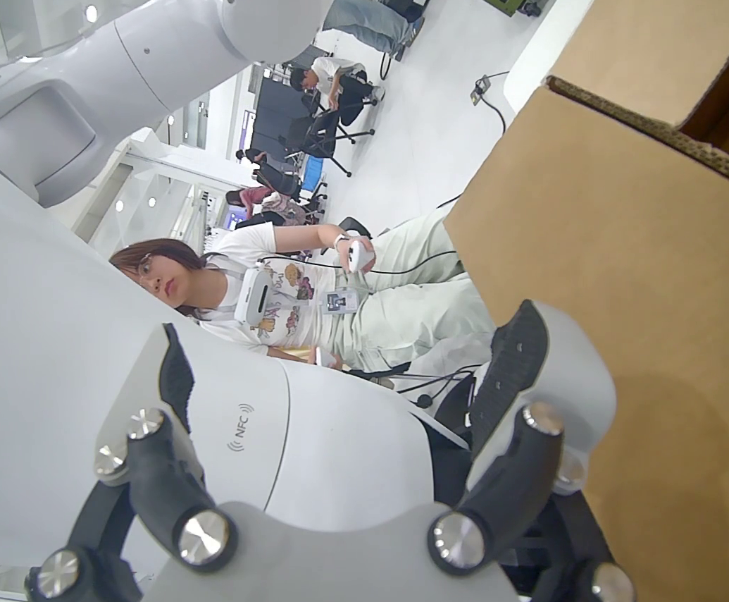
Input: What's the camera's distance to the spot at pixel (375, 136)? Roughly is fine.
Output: Around 124in.
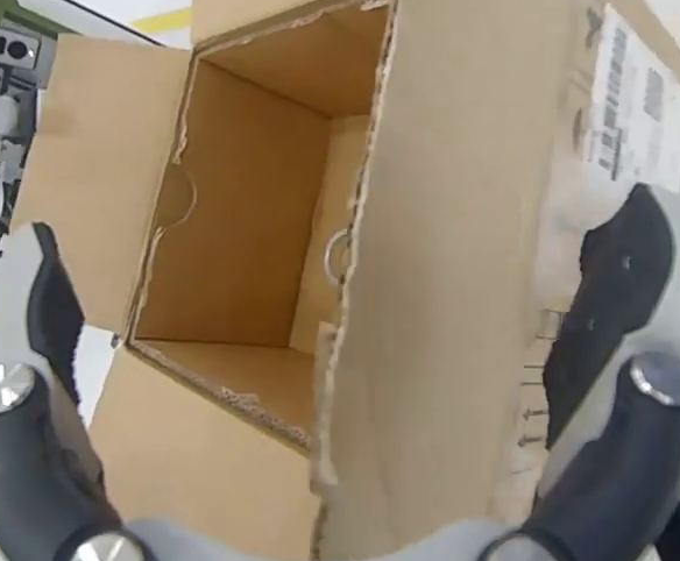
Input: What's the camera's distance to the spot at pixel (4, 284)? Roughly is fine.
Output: Around 4in.
